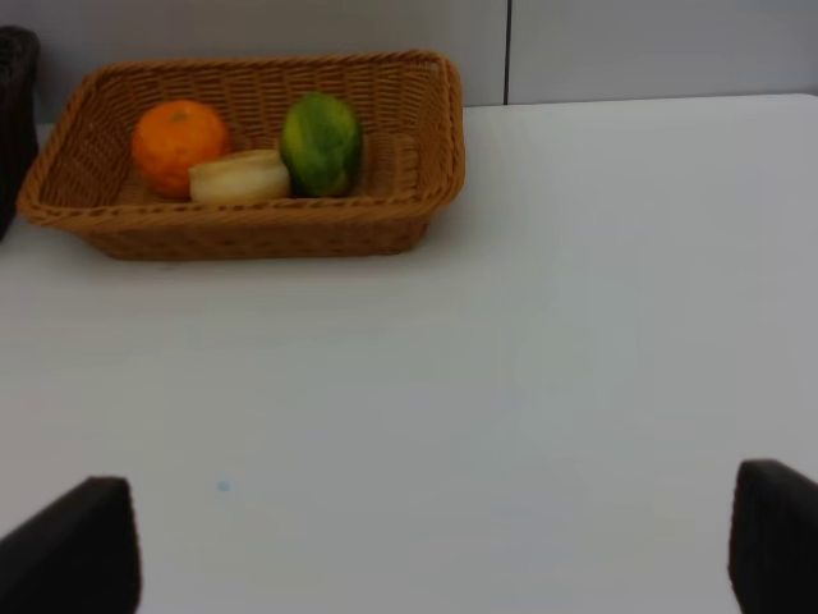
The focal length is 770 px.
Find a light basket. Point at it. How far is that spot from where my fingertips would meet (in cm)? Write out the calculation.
Where the fingertips would meet: pixel (436, 510), depth ≈ 12.0 cm
Light basket: pixel (243, 230), depth ≈ 52.6 cm
Forward = object depth − fingertip depth = 52.6 − 12.0 = 40.6 cm
Right of the fingertips ≈ -11.6 cm
Down from the fingertips ≈ -8.6 cm
Distance = √(forward² + right² + down²) = √(40.6² + (-11.6)² + (-8.6)²) = 43.1 cm
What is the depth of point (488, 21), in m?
0.636
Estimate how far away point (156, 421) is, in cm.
46.8
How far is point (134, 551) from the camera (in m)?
0.119
